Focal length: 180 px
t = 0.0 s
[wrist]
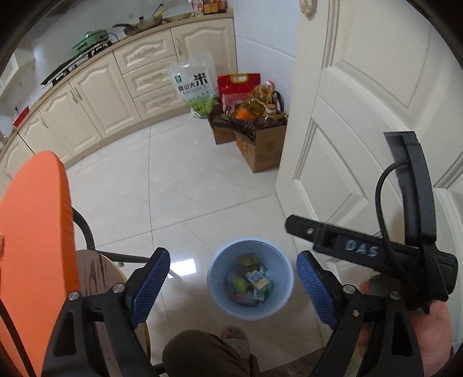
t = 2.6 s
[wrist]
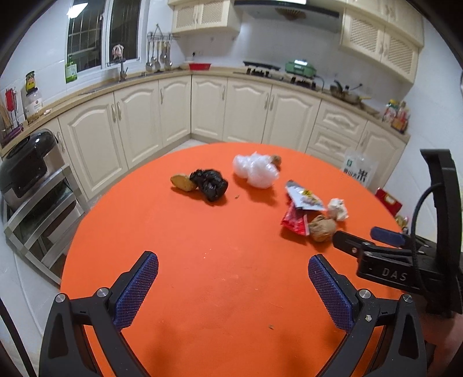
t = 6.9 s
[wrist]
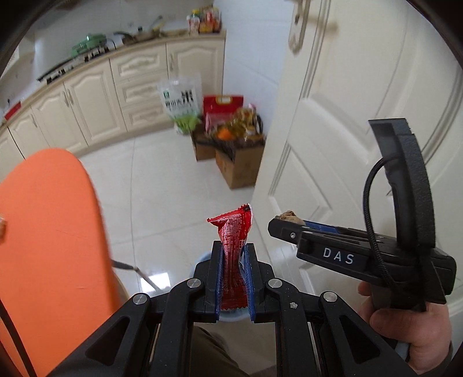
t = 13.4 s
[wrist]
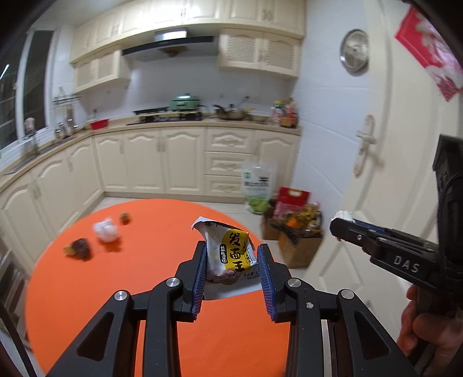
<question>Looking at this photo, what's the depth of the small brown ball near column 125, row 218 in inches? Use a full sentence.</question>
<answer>From the viewpoint of this photo, the small brown ball near column 125, row 218 is 15.8 inches away.</answer>
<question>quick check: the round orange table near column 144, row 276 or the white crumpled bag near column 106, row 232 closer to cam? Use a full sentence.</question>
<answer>Checking the round orange table near column 144, row 276 against the white crumpled bag near column 106, row 232, the one with less depth is the round orange table.</answer>
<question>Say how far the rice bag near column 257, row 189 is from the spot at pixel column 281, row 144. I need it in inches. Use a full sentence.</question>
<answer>Going straight from the rice bag near column 257, row 189 to the spot at pixel column 281, row 144 covers 18.1 inches.</answer>
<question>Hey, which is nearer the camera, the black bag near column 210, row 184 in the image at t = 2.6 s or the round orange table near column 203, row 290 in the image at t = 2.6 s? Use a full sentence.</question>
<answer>Of the black bag near column 210, row 184 in the image at t = 2.6 s and the round orange table near column 203, row 290 in the image at t = 2.6 s, the lower depth value goes to the round orange table.</answer>
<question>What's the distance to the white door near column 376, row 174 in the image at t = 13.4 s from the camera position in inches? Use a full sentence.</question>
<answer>Looking through the camera, the white door near column 376, row 174 in the image at t = 13.4 s is about 20.5 inches away.</answer>
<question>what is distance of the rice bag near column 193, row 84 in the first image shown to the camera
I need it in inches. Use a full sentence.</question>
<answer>The camera is separated from the rice bag near column 193, row 84 in the first image shown by 41.4 inches.</answer>
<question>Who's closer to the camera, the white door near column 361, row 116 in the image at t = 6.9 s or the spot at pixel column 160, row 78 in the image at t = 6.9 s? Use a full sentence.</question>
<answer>Of the white door near column 361, row 116 in the image at t = 6.9 s and the spot at pixel column 160, row 78 in the image at t = 6.9 s, nearest the camera position is the white door near column 361, row 116 in the image at t = 6.9 s.</answer>
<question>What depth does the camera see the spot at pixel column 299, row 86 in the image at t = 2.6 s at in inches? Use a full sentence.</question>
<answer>The camera sees the spot at pixel column 299, row 86 in the image at t = 2.6 s at a depth of 48.5 inches.</answer>
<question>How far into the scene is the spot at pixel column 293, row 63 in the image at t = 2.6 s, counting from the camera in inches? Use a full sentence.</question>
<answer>In camera coordinates, the spot at pixel column 293, row 63 in the image at t = 2.6 s has a depth of 47.3 inches.</answer>
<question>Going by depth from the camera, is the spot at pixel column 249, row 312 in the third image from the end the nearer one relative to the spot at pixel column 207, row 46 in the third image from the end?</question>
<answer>Yes.</answer>
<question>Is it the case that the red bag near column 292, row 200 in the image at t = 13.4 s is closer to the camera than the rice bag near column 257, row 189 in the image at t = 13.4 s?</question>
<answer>Yes.</answer>
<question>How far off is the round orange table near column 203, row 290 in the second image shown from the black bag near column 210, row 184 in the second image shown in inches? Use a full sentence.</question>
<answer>Measured point to point, the black bag near column 210, row 184 in the second image shown and the round orange table near column 203, row 290 in the second image shown are 6.4 inches apart.</answer>
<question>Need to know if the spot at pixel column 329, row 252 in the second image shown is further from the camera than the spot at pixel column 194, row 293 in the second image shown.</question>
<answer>Yes.</answer>
